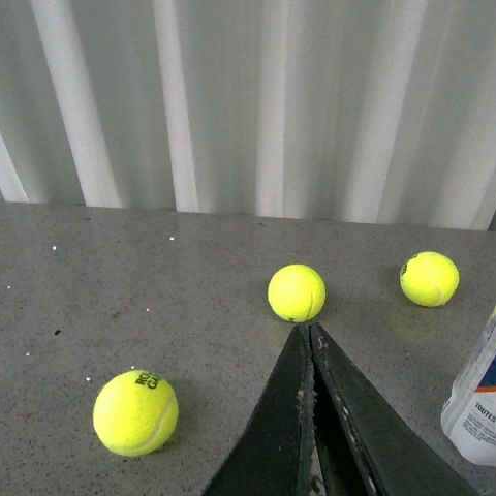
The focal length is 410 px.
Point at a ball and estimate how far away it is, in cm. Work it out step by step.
Position in the image: (134, 413)
Edges: (94, 426), (176, 399)
Apparent size = sqrt((176 - 94)**2 + (426 - 399)**2) = 86 px
Real size ~ 6.5 cm
Distance from the camera = focal length * real size / apparent size = 410 * 6.5 / 86 = 31.0 cm
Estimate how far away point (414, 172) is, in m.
0.644
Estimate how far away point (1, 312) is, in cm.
47.9
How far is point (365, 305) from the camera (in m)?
0.518
